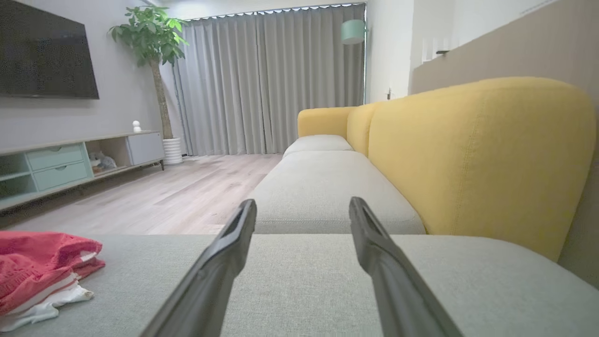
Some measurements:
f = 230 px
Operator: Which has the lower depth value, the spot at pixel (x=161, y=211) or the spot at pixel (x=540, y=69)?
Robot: It looks like the spot at pixel (x=540, y=69) is nearer.
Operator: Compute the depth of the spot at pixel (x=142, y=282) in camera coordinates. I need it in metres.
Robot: That's 0.33 m.
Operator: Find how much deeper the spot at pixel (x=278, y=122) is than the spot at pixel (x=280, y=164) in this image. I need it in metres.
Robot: That's about 2.41 m.
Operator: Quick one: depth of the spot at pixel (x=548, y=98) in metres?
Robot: Somewhere near 0.45 m.
